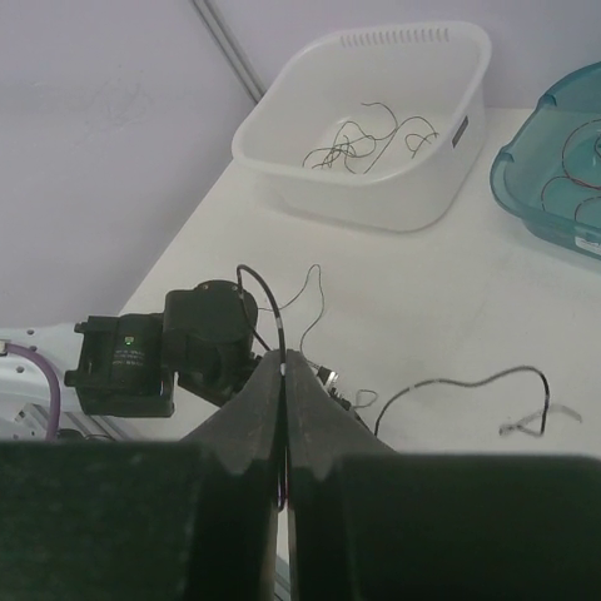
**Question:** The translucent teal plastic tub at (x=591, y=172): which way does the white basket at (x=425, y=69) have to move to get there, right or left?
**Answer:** Right.

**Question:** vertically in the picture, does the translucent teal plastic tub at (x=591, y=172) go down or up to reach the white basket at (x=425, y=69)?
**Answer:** Up.

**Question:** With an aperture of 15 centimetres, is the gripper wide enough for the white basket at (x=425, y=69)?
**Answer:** Nope.

